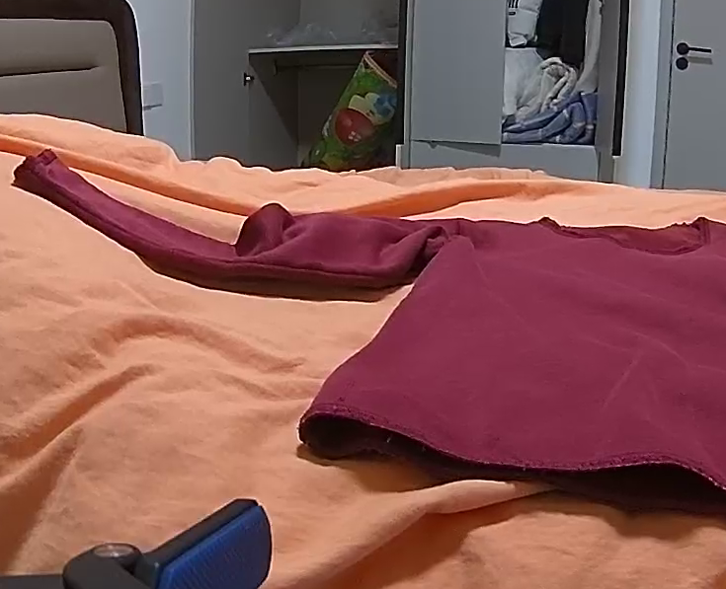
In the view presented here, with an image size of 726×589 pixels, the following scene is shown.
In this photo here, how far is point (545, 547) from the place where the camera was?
0.905ft

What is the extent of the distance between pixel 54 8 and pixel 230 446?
191.0 centimetres

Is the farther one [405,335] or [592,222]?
[592,222]

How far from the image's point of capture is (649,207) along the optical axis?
0.84 metres

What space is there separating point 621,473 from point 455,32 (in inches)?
110.56

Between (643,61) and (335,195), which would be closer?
(335,195)

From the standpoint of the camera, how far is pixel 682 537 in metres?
0.27

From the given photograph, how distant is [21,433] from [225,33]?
295.6cm

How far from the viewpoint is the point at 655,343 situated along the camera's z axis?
413 millimetres

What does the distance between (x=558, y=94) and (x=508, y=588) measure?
2853 mm

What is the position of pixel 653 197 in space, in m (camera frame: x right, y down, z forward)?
(0.379, -0.132, 0.916)

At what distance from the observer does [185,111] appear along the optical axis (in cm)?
281.5

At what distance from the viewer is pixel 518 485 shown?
11.67 inches

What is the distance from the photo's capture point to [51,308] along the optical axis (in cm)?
36.8

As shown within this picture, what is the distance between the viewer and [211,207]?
0.70 meters

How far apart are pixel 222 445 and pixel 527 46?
287.8 centimetres

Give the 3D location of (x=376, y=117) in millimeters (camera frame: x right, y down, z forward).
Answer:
(45, -752, 3096)

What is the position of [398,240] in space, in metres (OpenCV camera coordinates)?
(0.031, -0.048, 0.652)

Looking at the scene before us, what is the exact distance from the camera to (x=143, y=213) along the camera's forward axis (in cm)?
58.5

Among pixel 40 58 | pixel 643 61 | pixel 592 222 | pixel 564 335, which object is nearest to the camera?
pixel 564 335

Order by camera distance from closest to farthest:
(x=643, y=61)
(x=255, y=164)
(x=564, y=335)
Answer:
(x=564, y=335) → (x=643, y=61) → (x=255, y=164)

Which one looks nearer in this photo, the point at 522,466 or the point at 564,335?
the point at 522,466

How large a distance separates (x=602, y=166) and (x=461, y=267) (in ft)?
8.09
